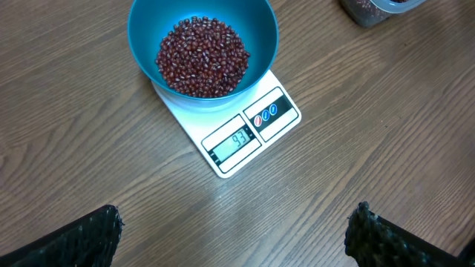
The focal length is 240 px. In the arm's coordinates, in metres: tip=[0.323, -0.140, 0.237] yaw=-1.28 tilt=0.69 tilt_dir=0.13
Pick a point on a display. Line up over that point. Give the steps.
Display: pixel (240, 138)
Going straight down, the gripper lands at: (214, 197)
Error right in the image ≈ 0.032 m
Error up in the image ≈ 0.080 m
Image right, in the arm's axes = (cos(yaw), sin(yaw)) = (cos(-1.28), sin(-1.28)) = (0.287, -0.958)
Image up, in the arm's axes = (-sin(yaw), cos(yaw)) = (0.958, 0.287)
Move = error right * image right + error up * image up = 0.032 * (0.287, -0.958) + 0.080 * (0.958, 0.287) = (0.086, -0.008) m
Goal = tip + move = (0.323, -0.140) + (0.086, -0.008) = (0.409, -0.148) m
Length of the move = sqrt(0.086^2 + (-0.008)^2) = 0.086 m
Lined up before the move (within 0.02 m)? 0.086 >= 0.02, so no
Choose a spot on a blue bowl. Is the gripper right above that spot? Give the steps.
Blue bowl: pixel (156, 14)
Going straight down, the gripper lands at: (214, 197)
Error right in the image ≈ -0.080 m
Error up in the image ≈ 0.219 m
Image right, in the arm's axes = (cos(yaw), sin(yaw)) = (cos(-1.28), sin(-1.28)) = (0.287, -0.958)
Image up, in the arm's axes = (-sin(yaw), cos(yaw)) = (0.958, 0.287)
Move = error right * image right + error up * image up = -0.080 * (0.287, -0.958) + 0.219 * (0.958, 0.287) = (0.187, 0.139) m
Goal = tip + move = (0.323, -0.140) + (0.187, 0.139) = (0.510, -0.001) m
Length of the move = sqrt(0.187^2 + 0.139^2) = 0.233 m
Lined up (within 0.02 m)? 0.233 >= 0.02, so no
